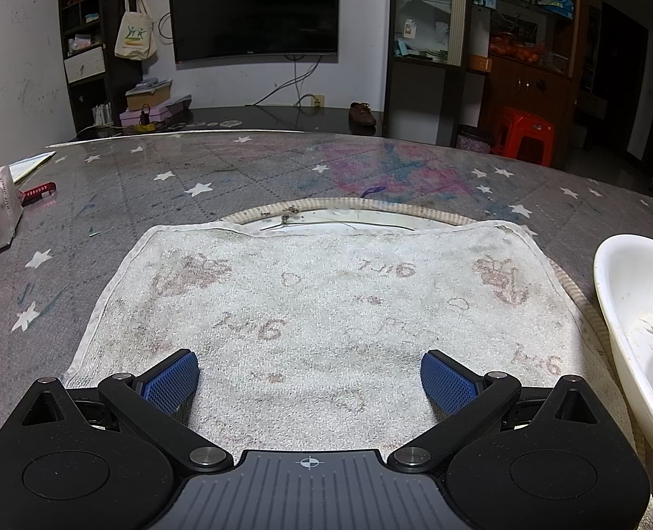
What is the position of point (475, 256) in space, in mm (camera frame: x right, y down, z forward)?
(102, -6, 224)

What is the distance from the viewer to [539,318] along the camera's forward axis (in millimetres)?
180

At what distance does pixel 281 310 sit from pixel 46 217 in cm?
26.1

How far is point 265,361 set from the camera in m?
0.156

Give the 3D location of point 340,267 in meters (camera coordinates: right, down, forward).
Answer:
(0.008, 0.001, 0.212)

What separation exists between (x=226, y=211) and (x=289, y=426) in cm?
18.0

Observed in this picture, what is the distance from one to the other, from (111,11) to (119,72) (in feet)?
1.426

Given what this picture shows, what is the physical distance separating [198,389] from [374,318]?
95 mm

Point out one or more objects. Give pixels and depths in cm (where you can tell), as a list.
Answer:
- stained white towel (321, 302): 18.8 cm
- white bowl (637, 310)

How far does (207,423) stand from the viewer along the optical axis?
0.420 ft

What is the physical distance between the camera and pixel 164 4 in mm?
1560

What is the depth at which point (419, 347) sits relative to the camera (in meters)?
0.165

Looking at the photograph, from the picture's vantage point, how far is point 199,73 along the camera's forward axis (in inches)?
74.94

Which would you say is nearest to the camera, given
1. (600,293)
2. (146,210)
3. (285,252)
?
(600,293)

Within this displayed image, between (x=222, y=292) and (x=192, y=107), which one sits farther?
(x=192, y=107)

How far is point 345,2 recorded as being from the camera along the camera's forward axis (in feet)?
5.252

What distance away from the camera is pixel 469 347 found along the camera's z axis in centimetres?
16.4

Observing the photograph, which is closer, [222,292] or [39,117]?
[222,292]
